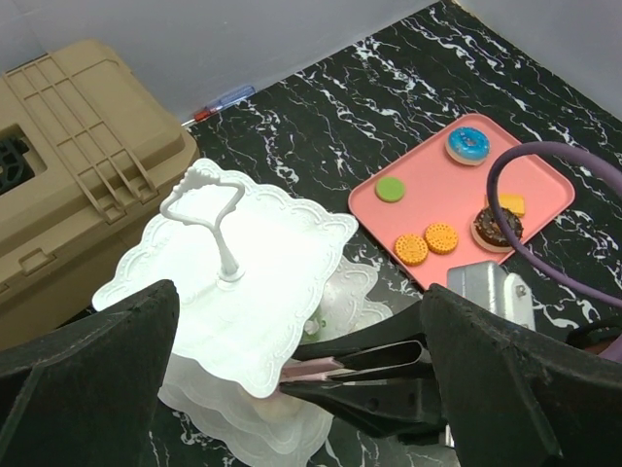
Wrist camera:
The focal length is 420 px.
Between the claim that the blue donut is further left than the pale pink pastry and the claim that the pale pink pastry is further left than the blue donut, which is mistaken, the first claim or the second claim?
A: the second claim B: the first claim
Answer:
B
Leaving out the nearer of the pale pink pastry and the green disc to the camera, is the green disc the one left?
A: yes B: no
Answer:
A
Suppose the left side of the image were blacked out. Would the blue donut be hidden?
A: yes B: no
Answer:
B
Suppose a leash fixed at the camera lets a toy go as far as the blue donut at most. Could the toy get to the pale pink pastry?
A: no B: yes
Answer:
B
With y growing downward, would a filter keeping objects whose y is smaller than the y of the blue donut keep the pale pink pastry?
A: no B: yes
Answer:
A
